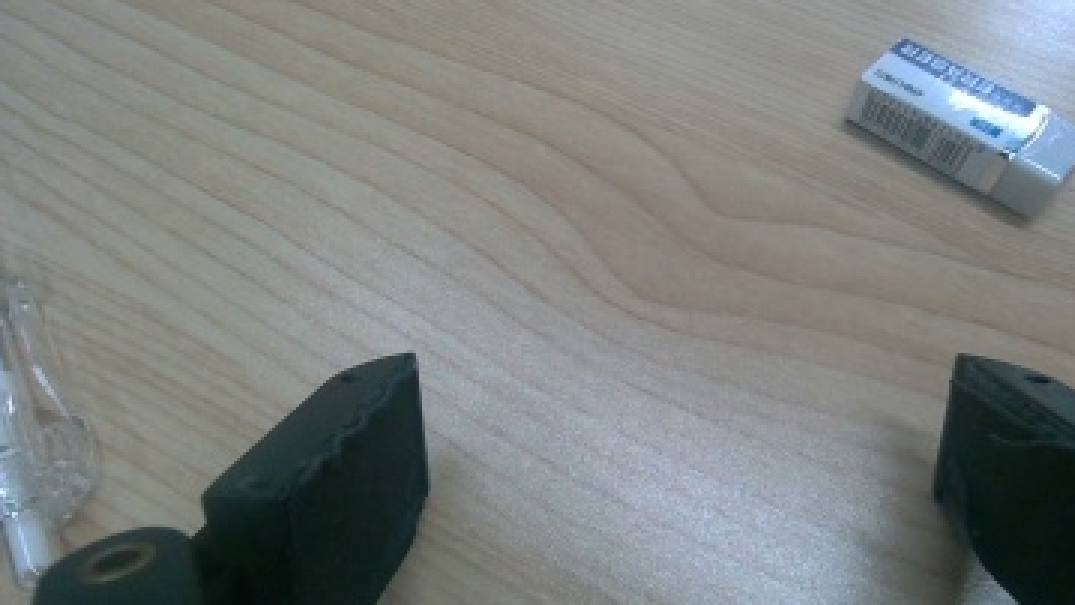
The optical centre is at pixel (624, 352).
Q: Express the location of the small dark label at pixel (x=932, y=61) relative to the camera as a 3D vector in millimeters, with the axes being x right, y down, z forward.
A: (63, -59, 132)
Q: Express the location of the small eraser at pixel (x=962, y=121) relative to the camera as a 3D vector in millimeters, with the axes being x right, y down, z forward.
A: (65, -45, 125)
